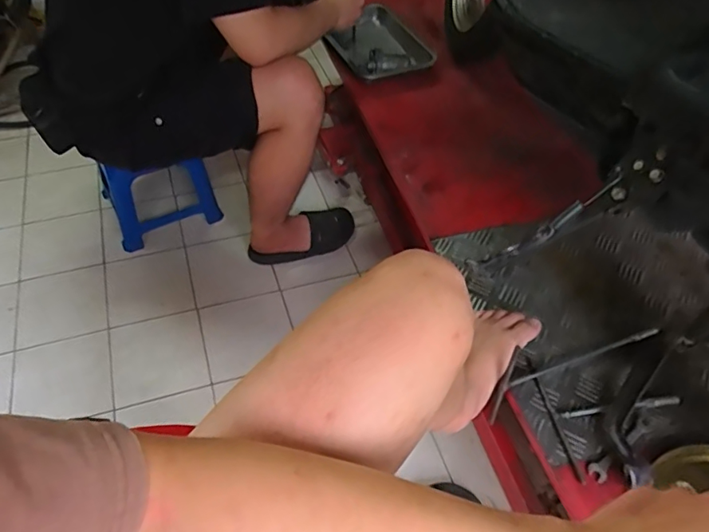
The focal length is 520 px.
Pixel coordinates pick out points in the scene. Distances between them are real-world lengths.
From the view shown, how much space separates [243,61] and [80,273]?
674 millimetres

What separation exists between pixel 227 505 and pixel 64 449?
92 mm

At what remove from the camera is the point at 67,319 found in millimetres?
1114

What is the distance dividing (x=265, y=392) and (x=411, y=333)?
109 mm

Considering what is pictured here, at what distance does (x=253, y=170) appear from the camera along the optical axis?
1.009m

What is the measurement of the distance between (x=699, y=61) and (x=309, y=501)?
0.601 m

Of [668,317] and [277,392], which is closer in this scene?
[277,392]

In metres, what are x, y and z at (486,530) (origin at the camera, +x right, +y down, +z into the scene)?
(0.069, 0.139, 0.281)

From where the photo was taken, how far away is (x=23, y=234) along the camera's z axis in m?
1.260

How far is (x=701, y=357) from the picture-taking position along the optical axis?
807mm

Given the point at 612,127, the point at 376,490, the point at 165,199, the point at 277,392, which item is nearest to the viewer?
the point at 376,490

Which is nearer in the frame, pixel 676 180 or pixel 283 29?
pixel 676 180

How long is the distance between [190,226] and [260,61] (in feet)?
1.785

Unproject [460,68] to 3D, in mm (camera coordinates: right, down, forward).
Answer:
(269, -508, 1360)

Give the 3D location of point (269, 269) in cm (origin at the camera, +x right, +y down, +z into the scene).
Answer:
(-20.7, 0.8, 123.9)

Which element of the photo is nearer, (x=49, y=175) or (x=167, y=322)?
(x=167, y=322)

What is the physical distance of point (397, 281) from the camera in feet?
1.201

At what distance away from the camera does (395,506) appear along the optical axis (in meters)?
0.288

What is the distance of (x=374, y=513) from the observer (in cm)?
28.4

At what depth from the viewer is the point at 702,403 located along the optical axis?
77.1 cm

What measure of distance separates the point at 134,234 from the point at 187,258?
0.468ft

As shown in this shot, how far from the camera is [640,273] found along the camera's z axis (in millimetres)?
921

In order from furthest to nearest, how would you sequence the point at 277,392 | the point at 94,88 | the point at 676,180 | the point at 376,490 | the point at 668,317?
the point at 94,88 > the point at 668,317 > the point at 676,180 > the point at 277,392 > the point at 376,490
